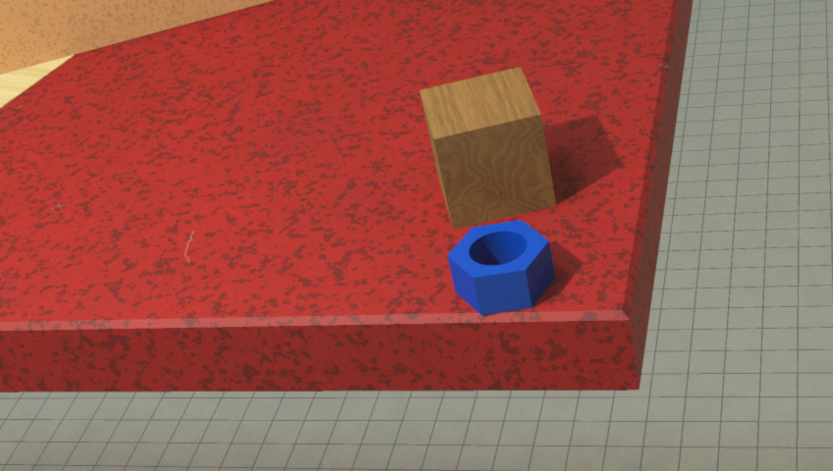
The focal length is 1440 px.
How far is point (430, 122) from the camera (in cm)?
44.3
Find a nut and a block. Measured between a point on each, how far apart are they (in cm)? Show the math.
Nut: pixel (504, 280), depth: about 40.5 cm
Block: pixel (488, 147), depth: about 43.8 cm
Offset in the image plane: about 3.9 cm
Depth offset = 43.8 - 40.5 = 3.3 cm
Total distance = sqrt(offset in the image plane^2 + depth offset^2) = sqrt(3.9^2 + 3.3^2) = 5.1 cm
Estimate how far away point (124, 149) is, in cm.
54.0
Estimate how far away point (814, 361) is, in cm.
152.6
